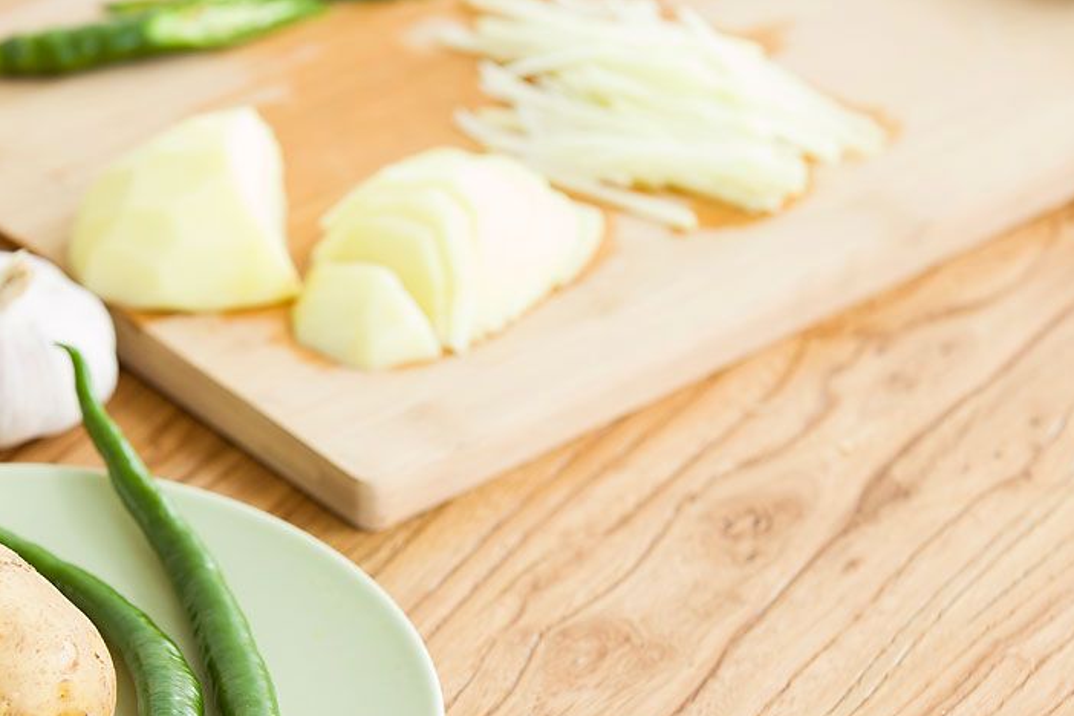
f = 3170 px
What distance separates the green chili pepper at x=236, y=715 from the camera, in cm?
72.4 cm
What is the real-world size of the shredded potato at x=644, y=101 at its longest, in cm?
13.5 cm
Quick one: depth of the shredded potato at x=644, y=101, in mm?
972 mm
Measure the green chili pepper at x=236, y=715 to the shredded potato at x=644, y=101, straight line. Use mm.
321 mm
